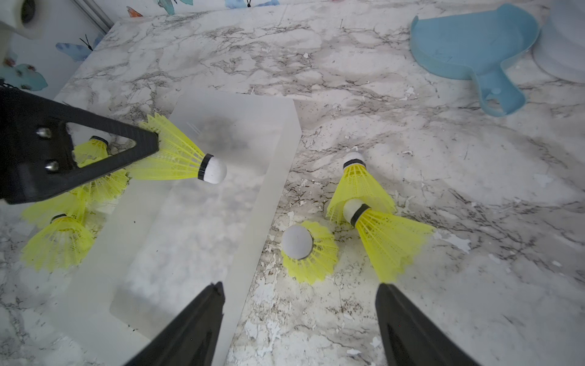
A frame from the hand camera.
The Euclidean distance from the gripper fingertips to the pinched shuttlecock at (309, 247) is 70 millimeters.
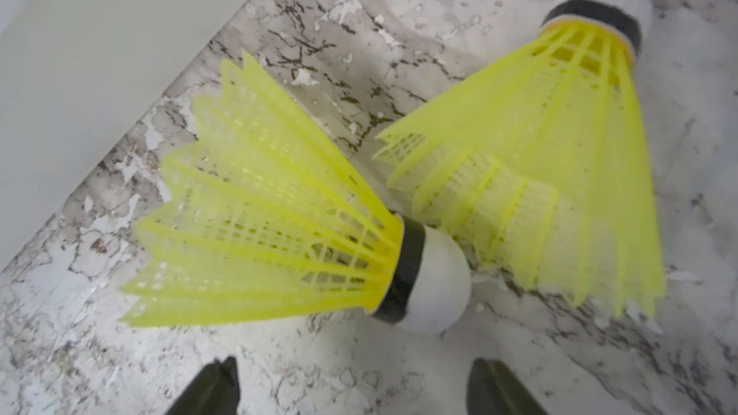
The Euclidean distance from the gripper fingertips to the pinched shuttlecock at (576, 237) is 77 millimeters.
